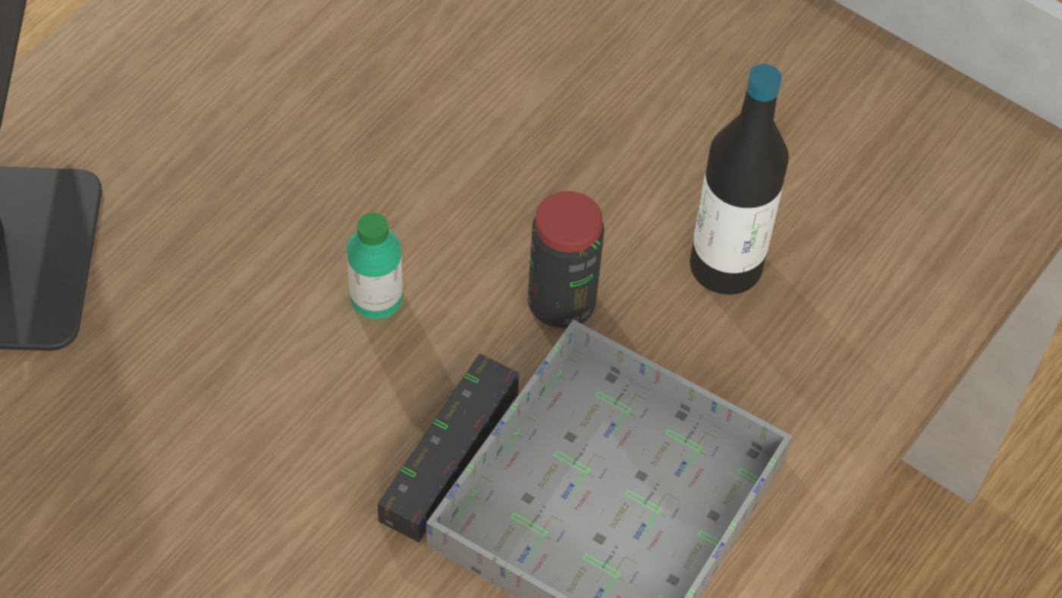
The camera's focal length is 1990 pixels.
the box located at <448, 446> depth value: 1.88 m
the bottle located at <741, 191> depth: 1.89 m
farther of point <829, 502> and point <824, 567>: point <824, 567>
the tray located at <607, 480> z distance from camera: 1.90 m
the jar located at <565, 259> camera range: 1.89 m
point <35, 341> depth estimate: 1.96 m
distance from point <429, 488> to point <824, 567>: 1.02 m
